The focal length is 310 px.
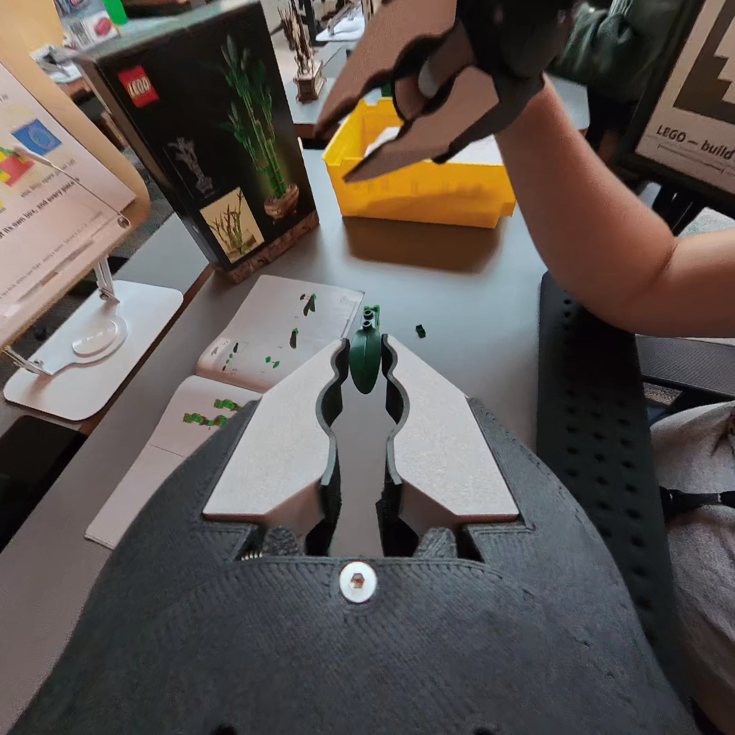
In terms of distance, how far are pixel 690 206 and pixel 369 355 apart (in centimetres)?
68.7

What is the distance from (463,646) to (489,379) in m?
0.348

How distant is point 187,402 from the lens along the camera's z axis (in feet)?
1.239

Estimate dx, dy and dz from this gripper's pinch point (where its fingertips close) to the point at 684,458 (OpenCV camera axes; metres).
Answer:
(0.324, 0.107, 0.162)

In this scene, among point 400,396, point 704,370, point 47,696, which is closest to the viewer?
point 47,696

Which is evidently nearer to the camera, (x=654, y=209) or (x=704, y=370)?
(x=704, y=370)

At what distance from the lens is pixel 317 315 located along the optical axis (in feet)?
1.455

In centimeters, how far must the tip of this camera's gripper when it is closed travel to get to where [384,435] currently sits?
21.1

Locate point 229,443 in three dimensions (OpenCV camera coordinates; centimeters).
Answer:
(-3.6, 2.0, 8.1)

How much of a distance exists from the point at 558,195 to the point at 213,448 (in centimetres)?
34.2

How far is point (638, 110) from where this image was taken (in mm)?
482

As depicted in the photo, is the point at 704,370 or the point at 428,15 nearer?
the point at 428,15

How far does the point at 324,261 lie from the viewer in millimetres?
502

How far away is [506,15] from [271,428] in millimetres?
243

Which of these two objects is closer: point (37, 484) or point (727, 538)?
point (727, 538)

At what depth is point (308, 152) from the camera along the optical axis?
69.8 cm

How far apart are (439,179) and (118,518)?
0.581m

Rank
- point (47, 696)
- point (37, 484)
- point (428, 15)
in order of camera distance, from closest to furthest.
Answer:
point (47, 696) → point (428, 15) → point (37, 484)

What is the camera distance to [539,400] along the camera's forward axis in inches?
13.41

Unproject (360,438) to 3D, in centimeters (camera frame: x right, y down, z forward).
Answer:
(-0.8, 7.9, 34.3)

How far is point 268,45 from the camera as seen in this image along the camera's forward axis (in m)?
0.360

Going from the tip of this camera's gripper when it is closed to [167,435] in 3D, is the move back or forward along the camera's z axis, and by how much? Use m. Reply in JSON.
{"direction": "forward", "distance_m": 0.210}

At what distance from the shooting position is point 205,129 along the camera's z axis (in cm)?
35.5

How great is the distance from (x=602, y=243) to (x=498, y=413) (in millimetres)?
193

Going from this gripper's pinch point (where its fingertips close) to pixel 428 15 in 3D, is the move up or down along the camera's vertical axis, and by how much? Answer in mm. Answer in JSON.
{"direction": "up", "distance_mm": 166}

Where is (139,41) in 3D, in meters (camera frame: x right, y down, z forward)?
(-0.212, -0.303, 0.287)

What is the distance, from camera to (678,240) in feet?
1.007
